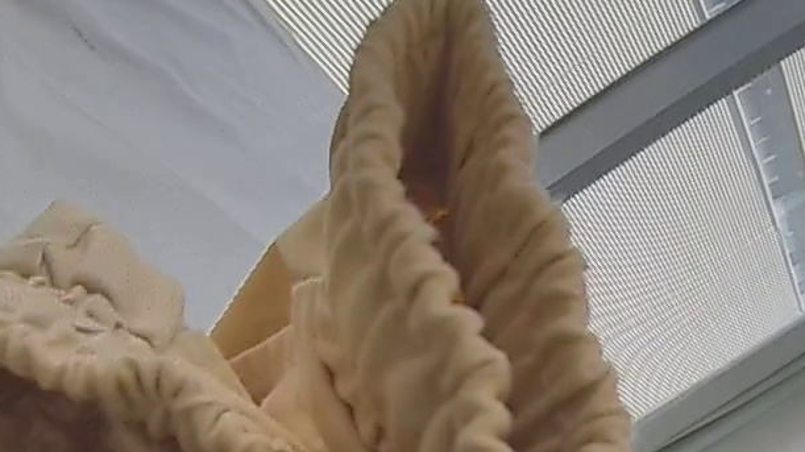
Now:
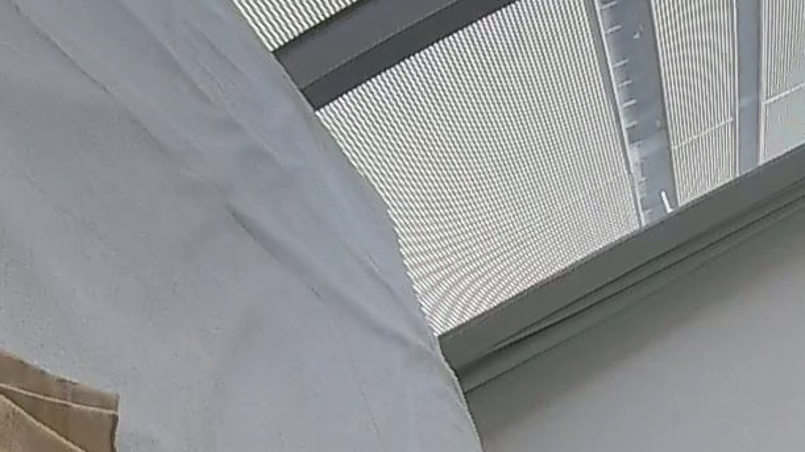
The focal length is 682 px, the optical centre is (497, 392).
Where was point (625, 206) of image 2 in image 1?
[785, 295]
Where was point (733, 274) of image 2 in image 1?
out of view
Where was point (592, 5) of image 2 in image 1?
[736, 111]
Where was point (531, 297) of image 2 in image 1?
[702, 390]
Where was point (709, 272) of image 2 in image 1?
out of view
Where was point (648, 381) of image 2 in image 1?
out of view
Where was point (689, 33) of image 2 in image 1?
out of view
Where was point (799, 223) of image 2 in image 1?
out of view
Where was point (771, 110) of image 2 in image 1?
out of view
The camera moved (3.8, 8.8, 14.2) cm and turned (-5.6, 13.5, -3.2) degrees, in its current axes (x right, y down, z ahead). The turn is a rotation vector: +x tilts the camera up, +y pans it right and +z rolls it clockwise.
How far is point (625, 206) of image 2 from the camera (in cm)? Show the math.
Same point in image 1: (785, 295)
Lens distortion: too large to triangulate
Depth ~ 195.4 cm
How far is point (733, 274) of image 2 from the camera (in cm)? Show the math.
Same point in image 1: out of view, so can't triangulate
Depth ~ 204.1 cm
